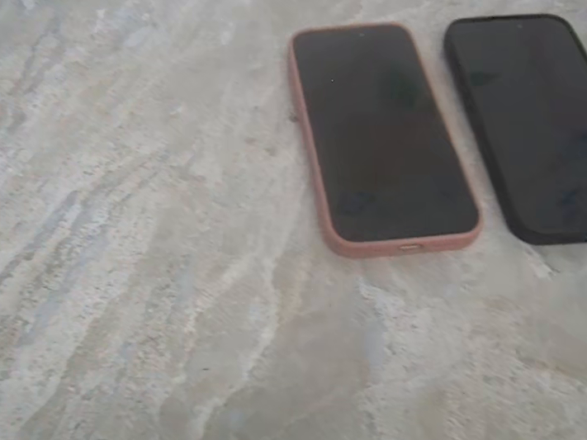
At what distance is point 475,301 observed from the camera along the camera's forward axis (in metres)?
0.253

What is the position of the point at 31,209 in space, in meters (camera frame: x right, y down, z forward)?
(-0.133, -0.004, 0.266)

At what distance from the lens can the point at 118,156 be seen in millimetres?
291

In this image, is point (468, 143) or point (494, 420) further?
point (468, 143)

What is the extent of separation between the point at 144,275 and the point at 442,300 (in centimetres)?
13.5

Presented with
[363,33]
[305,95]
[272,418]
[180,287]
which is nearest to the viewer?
[272,418]

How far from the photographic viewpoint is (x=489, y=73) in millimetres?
329

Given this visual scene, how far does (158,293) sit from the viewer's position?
0.244m

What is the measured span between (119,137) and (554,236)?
22.3 cm

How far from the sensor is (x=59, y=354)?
22.2cm

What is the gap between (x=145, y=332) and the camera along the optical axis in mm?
231

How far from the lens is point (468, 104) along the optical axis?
12.62 inches

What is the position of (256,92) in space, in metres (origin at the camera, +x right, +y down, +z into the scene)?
(-0.024, -0.067, 0.327)

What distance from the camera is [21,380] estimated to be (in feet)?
0.703

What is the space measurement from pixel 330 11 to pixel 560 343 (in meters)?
0.236

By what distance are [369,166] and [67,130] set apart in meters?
0.164

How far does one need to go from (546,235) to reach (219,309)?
15.5 centimetres

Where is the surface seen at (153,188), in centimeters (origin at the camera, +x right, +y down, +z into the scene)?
(-7.3, -1.4, 27.9)

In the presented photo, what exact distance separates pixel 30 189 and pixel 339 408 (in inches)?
7.24

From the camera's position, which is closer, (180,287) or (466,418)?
(466,418)

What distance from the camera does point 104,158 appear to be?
28.9 cm

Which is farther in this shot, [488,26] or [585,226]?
[488,26]

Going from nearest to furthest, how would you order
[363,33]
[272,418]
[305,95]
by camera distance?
[272,418] → [305,95] → [363,33]
